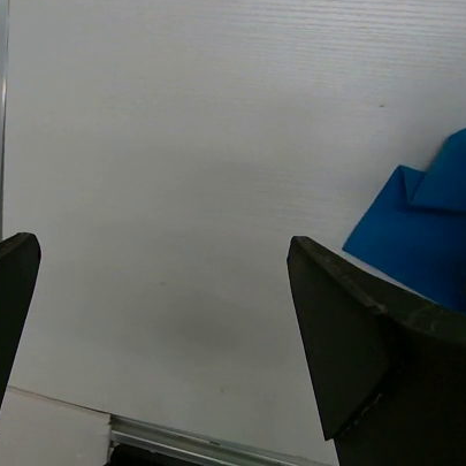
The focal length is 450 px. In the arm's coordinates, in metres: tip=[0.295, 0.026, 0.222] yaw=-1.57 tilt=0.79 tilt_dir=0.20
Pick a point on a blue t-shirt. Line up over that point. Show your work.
Blue t-shirt: pixel (461, 212)
Going straight down, the gripper lands at: (224, 184)
Offset right in the picture ≈ 0.170 m
Offset up in the picture ≈ -0.015 m
Picture right, in the arm's axes = (cos(yaw), sin(yaw)) = (cos(-1.57), sin(-1.57)) = (0.001, -1.000)
Picture up, in the arm's axes = (-sin(yaw), cos(yaw)) = (1.000, 0.001)
Move = offset right × picture right + offset up × picture up = 0.170 × (0.001, -1.000) + (-0.015) × (1.000, 0.001) = (-0.015, -0.170) m
Goal = tip + move = (0.295, 0.026) + (-0.015, -0.170) = (0.280, -0.144) m
Distance to move = √((-0.015)² + (-0.170)²) = 0.171 m
Already lined up (within 0.02 m)? 0.171 ≥ 0.02, so no
